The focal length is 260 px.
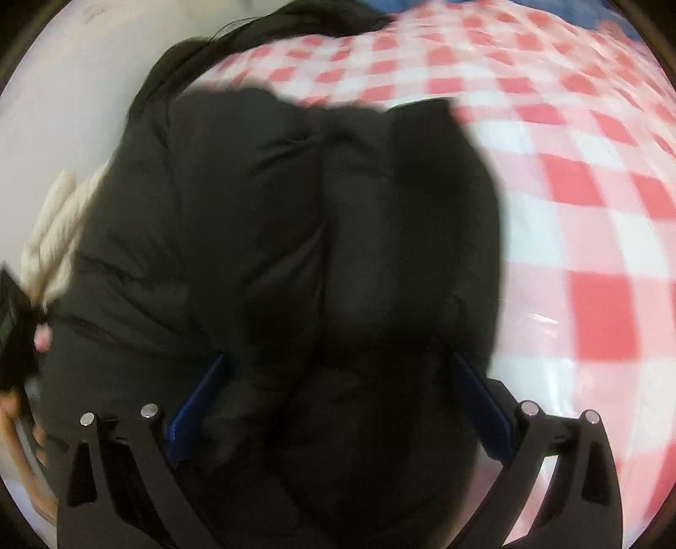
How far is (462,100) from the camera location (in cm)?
23.4

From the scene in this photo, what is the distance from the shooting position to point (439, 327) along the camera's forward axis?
0.109 m

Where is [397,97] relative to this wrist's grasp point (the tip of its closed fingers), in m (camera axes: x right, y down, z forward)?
(0.086, -0.317, 0.187)

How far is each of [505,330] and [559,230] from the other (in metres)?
0.081

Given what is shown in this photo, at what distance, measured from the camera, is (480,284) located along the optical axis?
0.108m

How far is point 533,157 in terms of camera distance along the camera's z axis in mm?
153

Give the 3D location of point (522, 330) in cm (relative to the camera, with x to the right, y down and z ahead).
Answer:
(9.3, 2.5, 10.8)

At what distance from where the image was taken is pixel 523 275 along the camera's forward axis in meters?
0.120

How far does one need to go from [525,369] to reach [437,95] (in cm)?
36.0

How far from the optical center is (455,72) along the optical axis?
28.7cm

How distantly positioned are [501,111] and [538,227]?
0.169 m

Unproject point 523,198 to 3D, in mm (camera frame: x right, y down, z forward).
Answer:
(127, -59, 141)

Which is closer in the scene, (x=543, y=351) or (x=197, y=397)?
(x=197, y=397)

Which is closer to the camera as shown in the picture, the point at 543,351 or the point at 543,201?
the point at 543,351

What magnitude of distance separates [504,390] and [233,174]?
0.132 meters

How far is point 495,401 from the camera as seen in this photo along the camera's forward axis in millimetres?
69

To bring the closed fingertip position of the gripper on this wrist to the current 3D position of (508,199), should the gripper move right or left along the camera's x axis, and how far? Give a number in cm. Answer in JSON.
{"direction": "right", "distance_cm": 11.5}

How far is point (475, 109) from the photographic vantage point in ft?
0.693

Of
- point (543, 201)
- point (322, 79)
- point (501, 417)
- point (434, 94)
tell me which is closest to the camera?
point (501, 417)

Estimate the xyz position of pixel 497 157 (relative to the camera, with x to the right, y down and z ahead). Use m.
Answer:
(0.129, -0.102, 0.166)

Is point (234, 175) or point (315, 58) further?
point (315, 58)

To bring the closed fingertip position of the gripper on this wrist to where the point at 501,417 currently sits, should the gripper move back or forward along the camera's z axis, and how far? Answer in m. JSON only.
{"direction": "back", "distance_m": 0.068}

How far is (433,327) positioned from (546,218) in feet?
0.376

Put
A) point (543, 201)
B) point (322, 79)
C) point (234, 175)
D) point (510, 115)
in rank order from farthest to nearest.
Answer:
point (322, 79), point (510, 115), point (543, 201), point (234, 175)

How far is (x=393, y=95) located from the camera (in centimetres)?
32.3

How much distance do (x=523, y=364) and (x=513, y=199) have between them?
11.1 centimetres

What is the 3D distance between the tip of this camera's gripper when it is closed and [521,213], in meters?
0.144
